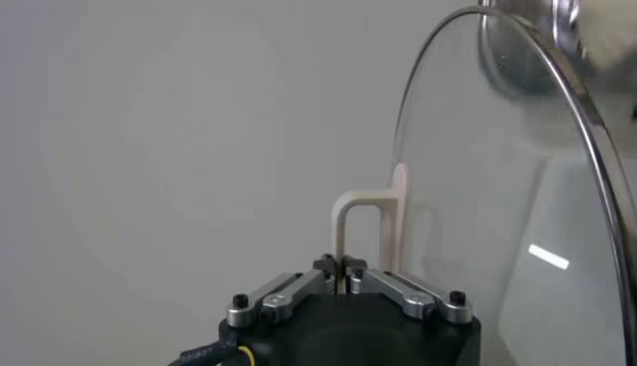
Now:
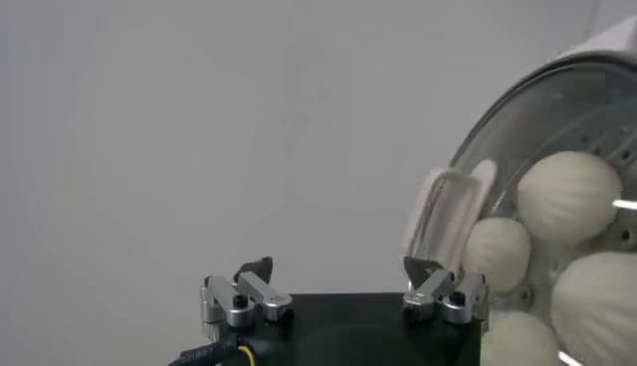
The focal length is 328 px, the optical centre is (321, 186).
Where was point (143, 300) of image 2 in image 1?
[194, 156]
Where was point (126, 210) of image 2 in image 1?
[148, 66]
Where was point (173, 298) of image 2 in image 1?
[221, 148]
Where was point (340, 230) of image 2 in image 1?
[378, 33]
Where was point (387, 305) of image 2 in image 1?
on the gripper
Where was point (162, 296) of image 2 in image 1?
[210, 148]
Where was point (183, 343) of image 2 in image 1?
[243, 190]
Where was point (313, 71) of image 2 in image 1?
out of view
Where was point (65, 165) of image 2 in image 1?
[70, 32]
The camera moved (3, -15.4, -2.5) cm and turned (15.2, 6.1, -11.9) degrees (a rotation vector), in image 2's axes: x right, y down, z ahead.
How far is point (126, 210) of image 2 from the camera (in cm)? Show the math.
In image 1: (148, 66)
Lens distortion: small
Corrected for the turn = (148, 66) rotated by (-15.2, -6.1, 11.9) degrees = (136, 118)
Parallax in y = 118 − 210 = -92 px
Pixels from centre = 118 − 186 = -68 px
Depth = (focal length × move down − pixels from centre × move ahead) ÷ parallax = (328 × (-15.4) − (-68) × (-2.5)) ÷ (-92) = (-5051.2 − 170) ÷ (-92) = -5221.2 ÷ (-92) = 56.8 cm
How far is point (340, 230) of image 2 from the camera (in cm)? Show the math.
In image 1: (378, 33)
Lens distortion: small
Corrected for the turn = (378, 33) rotated by (-15.2, -6.1, 11.9) degrees = (359, 140)
Parallax in y = 140 − 230 = -90 px
Pixels from centre = 140 − 186 = -46 px
Depth = (focal length × move down − pixels from centre × move ahead) ÷ parallax = (328 × (-15.4) − (-46) × (-2.5)) ÷ (-90) = (-5051.2 − 115) ÷ (-90) = -5166.2 ÷ (-90) = 57.4 cm
